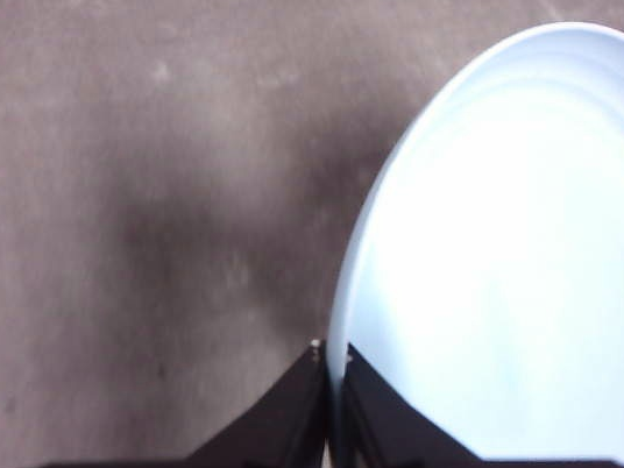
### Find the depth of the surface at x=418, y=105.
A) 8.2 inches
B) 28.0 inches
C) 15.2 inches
C

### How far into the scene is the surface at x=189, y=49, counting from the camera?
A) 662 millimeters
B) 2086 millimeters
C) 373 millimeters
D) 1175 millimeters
C

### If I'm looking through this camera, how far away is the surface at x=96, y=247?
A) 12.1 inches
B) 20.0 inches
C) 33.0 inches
A

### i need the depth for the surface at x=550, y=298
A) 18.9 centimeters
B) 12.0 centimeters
A

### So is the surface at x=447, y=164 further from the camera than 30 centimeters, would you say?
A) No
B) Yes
A

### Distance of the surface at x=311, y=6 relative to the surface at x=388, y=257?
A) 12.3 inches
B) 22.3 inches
A

